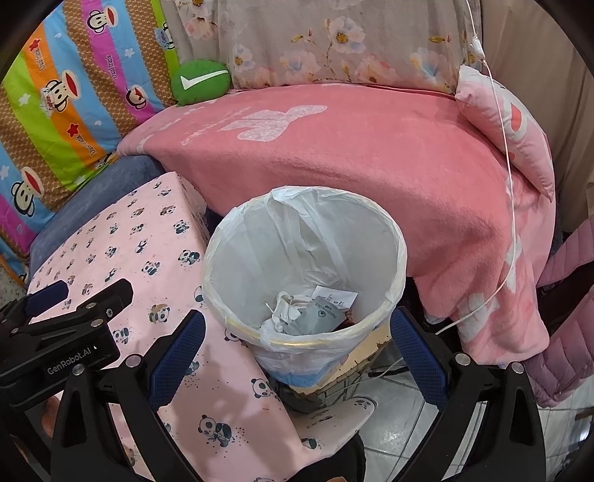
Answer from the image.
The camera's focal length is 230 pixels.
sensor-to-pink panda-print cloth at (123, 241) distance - 35 cm
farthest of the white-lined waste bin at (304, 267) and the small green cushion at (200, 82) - the small green cushion
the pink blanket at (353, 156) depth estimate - 36 cm
